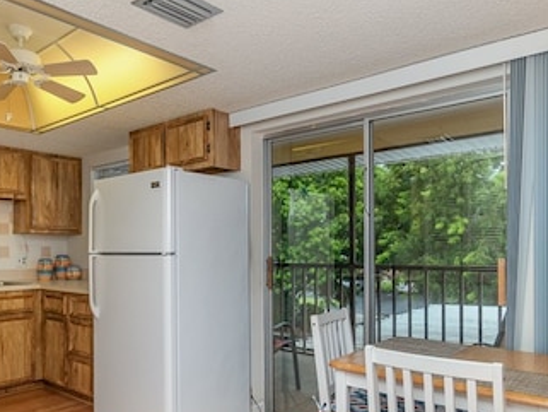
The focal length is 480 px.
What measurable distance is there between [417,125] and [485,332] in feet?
3.98

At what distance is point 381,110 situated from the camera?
10.2 feet

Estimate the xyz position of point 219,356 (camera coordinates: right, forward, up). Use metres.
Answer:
(-0.37, 3.06, -0.99)

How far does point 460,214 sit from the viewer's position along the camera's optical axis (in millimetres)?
2862

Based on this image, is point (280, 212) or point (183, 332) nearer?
point (183, 332)

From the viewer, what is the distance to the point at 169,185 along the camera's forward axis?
281 centimetres

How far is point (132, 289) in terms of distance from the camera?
292 centimetres

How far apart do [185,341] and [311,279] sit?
3.37 ft

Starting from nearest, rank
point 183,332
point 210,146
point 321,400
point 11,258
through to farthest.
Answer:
1. point 321,400
2. point 183,332
3. point 210,146
4. point 11,258

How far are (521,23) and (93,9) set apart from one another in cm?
180

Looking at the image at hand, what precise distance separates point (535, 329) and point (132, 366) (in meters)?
2.16

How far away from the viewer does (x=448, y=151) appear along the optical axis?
2927 mm

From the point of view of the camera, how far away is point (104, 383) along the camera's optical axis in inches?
120

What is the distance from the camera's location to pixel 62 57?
9.21 ft

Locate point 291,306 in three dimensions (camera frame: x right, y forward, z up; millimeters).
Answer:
(103, 3508, -739)

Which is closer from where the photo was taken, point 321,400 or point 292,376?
point 321,400

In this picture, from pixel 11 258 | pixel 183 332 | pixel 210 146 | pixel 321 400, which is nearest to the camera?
pixel 321 400

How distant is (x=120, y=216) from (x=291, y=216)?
1.21m

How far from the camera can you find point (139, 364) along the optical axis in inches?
112

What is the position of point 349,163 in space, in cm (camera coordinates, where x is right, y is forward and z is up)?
(45, 330, 26)

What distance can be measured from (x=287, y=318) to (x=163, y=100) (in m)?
1.77

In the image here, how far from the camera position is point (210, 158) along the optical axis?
3.31m
